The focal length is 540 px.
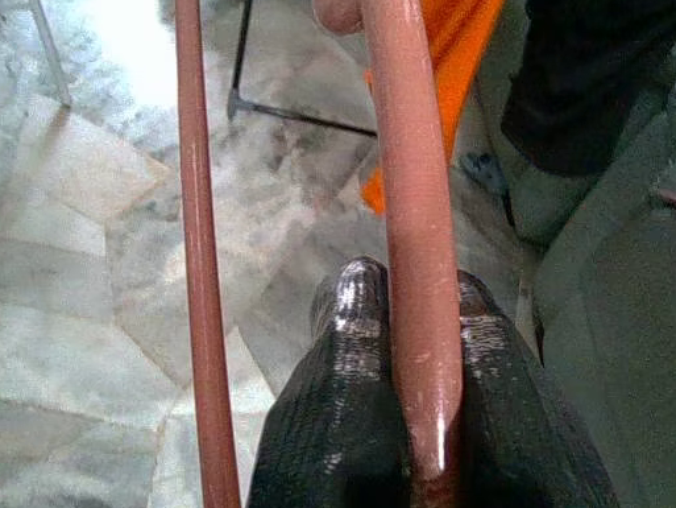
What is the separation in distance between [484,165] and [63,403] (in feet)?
3.409

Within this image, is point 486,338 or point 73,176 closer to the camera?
point 486,338

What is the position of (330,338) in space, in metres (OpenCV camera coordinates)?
(-0.001, 0.011, 0.068)

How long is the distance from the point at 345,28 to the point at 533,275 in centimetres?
115.2

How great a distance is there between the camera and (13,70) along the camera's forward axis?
106.1 centimetres

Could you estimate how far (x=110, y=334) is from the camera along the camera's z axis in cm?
79.1

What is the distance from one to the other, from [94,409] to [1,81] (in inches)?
27.24

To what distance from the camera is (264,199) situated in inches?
41.11

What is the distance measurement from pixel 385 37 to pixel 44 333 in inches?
32.39

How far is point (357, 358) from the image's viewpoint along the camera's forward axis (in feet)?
0.212

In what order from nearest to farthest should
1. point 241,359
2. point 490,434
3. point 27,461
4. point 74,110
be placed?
point 490,434 → point 27,461 → point 241,359 → point 74,110

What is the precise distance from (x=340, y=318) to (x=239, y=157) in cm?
106.7

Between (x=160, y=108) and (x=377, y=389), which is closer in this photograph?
(x=377, y=389)

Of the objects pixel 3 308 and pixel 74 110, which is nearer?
pixel 3 308

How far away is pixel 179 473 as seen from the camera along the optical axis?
70.4 cm

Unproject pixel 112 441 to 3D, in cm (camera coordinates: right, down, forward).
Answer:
(-29.6, 24.6, 70.4)

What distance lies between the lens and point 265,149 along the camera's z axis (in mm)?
1141

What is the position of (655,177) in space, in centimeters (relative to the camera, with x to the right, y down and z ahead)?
(48.2, -11.6, 79.6)

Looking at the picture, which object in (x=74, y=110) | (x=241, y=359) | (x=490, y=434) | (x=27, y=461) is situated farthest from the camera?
(x=74, y=110)

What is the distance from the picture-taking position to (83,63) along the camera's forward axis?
3.733 ft

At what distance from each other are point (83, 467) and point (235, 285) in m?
0.346

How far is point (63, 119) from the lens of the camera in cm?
102.0

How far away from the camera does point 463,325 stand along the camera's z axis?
0.234ft
